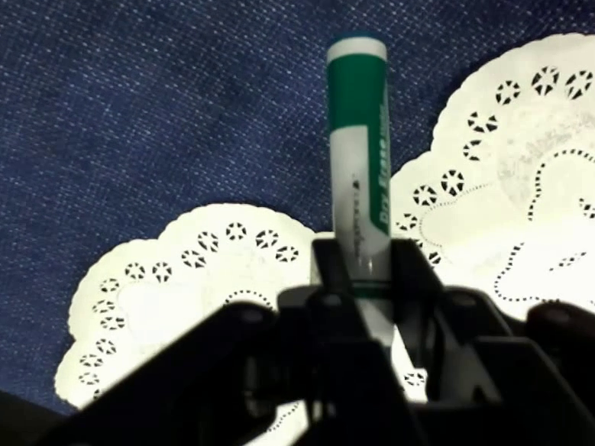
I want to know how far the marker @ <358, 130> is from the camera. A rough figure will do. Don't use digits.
seventeen centimetres
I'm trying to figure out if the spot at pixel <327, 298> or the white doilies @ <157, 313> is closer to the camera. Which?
the spot at pixel <327, 298>
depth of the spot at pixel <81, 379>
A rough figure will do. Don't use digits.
thirty-five centimetres
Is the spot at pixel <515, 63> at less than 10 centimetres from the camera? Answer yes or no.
no
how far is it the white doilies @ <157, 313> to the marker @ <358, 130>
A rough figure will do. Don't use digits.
twenty centimetres
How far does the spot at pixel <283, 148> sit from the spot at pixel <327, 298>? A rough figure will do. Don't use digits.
sixteen centimetres
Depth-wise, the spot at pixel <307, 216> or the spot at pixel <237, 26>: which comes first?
the spot at pixel <237, 26>
